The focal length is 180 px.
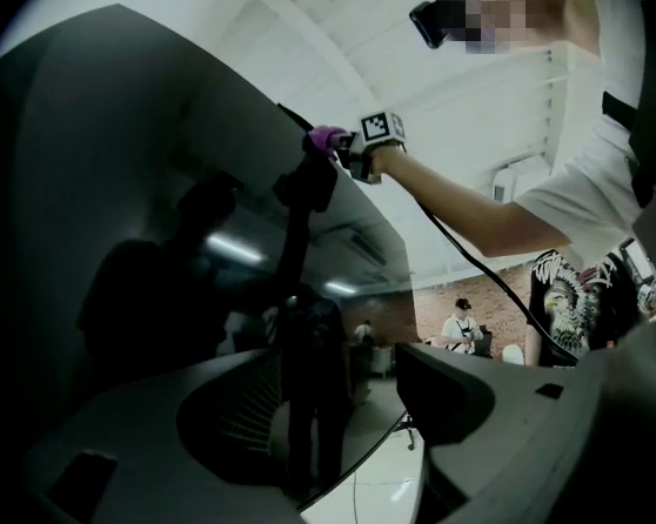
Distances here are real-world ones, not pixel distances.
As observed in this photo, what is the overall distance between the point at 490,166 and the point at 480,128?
1.983 feet

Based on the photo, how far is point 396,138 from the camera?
0.285 meters

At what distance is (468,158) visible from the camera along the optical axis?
4.810 ft

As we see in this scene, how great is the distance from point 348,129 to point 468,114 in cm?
115.0

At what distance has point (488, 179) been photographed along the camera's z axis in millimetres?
1644

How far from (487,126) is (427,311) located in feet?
14.732

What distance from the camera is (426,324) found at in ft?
14.132

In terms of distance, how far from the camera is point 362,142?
0.314 metres

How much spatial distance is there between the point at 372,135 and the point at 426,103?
1536 millimetres

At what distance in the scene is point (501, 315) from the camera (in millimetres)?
3053

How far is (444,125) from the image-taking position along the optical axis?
1203mm

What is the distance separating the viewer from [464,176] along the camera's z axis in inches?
67.03

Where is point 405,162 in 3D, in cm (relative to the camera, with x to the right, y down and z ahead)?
(15.0, -19.8, 30.5)

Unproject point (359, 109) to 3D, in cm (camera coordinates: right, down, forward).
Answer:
(24.0, -128.6, 120.2)

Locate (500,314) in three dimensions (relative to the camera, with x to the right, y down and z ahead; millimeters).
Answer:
(4087, 1296, 3081)

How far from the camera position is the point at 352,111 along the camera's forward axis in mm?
1217

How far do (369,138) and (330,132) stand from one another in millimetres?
115
